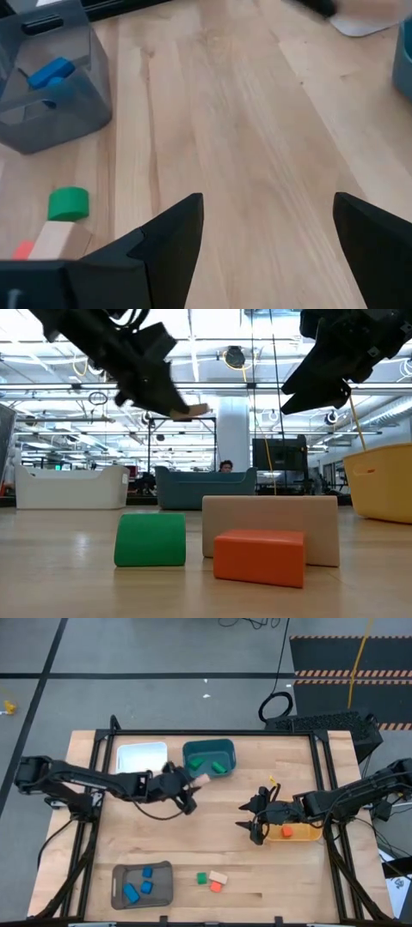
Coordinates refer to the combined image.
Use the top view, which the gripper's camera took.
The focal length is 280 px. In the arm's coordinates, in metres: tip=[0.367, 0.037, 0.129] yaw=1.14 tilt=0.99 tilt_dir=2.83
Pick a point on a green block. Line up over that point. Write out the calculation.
Green block: at (69, 203)
Spot straight below the gripper: (286, 278)
Gap right in the picture ≈ -0.201 m
Gap up in the picture ≈ 0.069 m
Picture right, in the arm's axes = (cos(yaw), sin(yaw)) = (cos(1.14), sin(1.14)) = (0.418, 0.909)
Picture up, in the arm's axes = (-sin(yaw), cos(yaw)) = (-0.909, 0.418)
Move = gap right * picture right + gap up * picture up = -0.201 * (0.418, 0.909) + 0.069 * (-0.909, 0.418) = (-0.147, -0.154) m
Goal = tip + move = (0.367, 0.037) + (-0.147, -0.154) = (0.220, -0.117) m
Distance to move = sqrt((-0.147)^2 + (-0.154)^2) = 0.213 m
Lined up before moving (within 0.02 m)? 0.213 >= 0.02, so no
